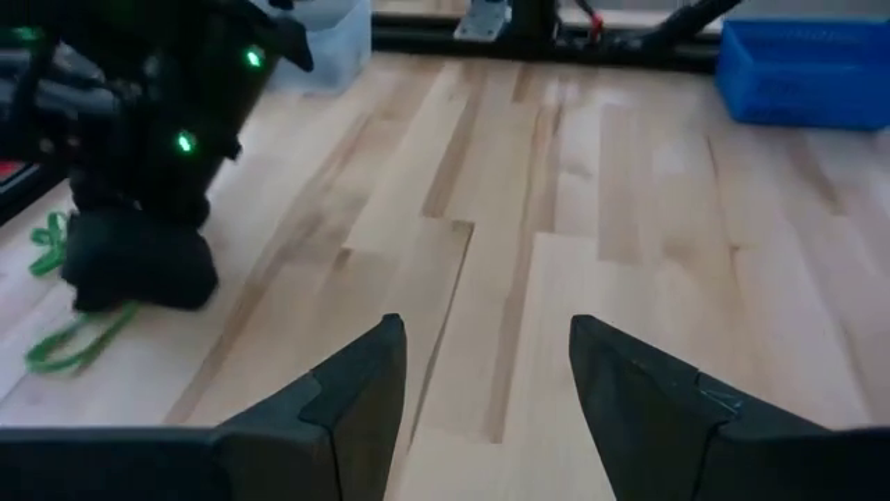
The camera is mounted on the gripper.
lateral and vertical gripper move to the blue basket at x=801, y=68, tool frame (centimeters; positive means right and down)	[27.9, -7.4]
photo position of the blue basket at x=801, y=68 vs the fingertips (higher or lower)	higher
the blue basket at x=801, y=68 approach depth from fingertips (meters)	0.302
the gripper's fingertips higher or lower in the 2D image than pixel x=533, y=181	lower
